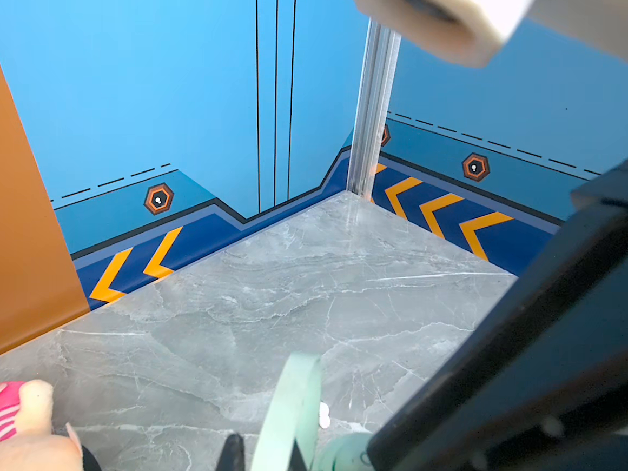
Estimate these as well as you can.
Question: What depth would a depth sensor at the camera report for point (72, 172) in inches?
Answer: Roughly 16.0 inches.

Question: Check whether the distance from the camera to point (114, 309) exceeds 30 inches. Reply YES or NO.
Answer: NO.

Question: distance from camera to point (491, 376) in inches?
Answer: Roughly 3.6 inches.

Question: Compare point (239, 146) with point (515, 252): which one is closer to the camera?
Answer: Point (239, 146).

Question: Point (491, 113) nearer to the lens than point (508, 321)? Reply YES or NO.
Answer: NO.

